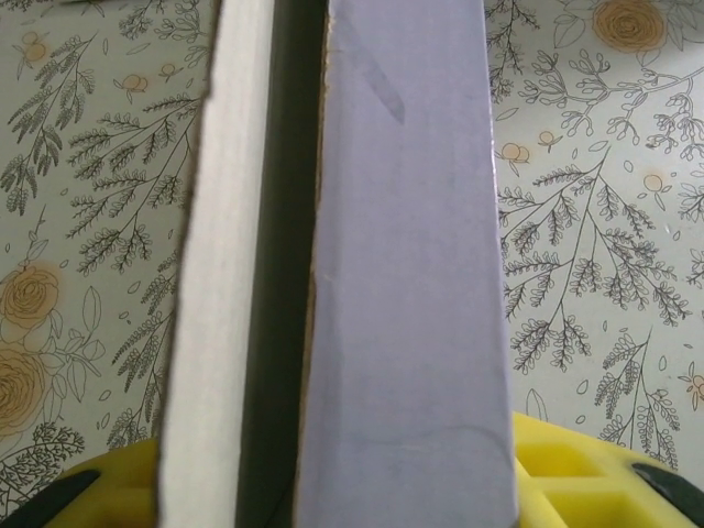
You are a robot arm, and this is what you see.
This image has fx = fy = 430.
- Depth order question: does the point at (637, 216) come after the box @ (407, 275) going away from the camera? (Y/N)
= Y
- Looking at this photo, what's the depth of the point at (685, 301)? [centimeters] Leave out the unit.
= 19.0
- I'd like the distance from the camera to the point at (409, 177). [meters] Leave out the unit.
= 0.063
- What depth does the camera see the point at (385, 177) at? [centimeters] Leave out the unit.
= 6.3
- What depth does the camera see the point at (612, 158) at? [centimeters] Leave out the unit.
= 21.1
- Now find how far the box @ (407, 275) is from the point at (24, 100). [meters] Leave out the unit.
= 0.263
